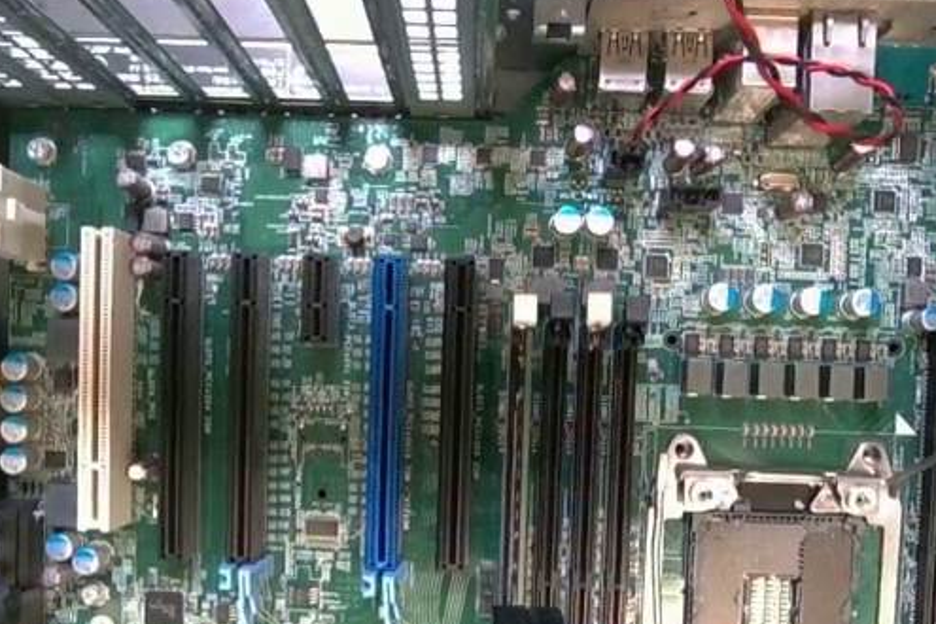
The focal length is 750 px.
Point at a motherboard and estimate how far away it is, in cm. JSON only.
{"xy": [364, 382], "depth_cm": 22.2}
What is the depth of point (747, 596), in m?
0.22
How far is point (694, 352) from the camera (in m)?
0.22
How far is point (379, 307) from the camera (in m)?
0.21
